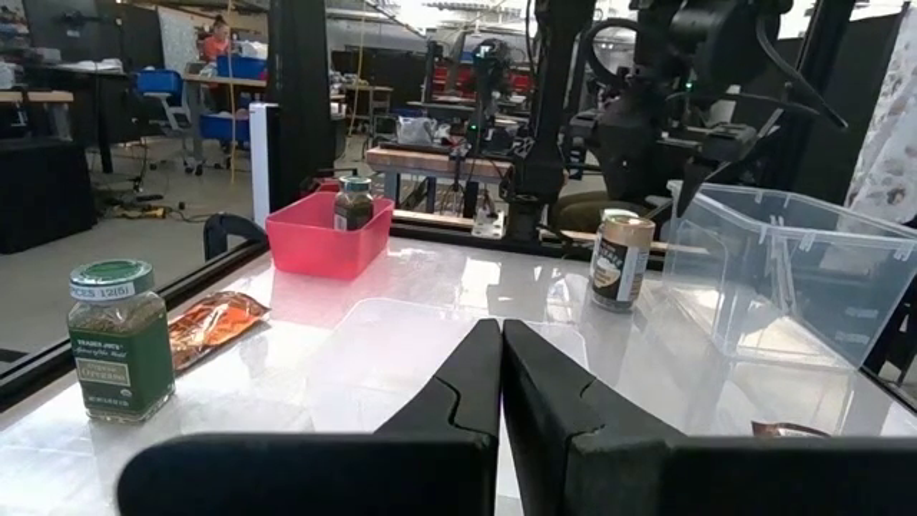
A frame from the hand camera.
(1) How far am I from the green lid at (x=109, y=280), measured at the fingertips, in cm?
Solution: I'd put it at 29.5 centimetres.
(2) Along the gripper's pointing direction, would the green-lidded jar at (x=116, y=320) lie beyond a 40 centimetres advance?
Solution: No
(3) Which way must you shift to be aligned with the green-lidded jar at (x=116, y=320): left or right?
Solution: Should be left.
